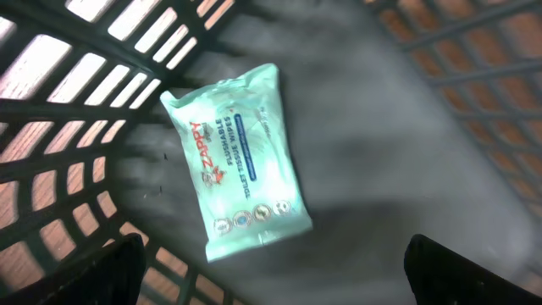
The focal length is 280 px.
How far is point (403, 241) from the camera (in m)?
0.253
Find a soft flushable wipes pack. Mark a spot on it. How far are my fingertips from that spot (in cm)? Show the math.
Where the fingertips would meet: pixel (270, 250), depth ≈ 9.5 cm
Soft flushable wipes pack: pixel (226, 115), depth ≈ 18.5 cm
Ahead = object depth - fingertip depth = 18.5 - 9.5 = 9.0 cm
Right of the fingertips ≈ -3.0 cm
Down from the fingertips ≈ -5.9 cm
Total distance = √(ahead² + right² + down²) = √(9.0² + (-3.0)² + (-5.9)²) = 11.2 cm
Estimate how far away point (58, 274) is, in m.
0.066
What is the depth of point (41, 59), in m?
0.091
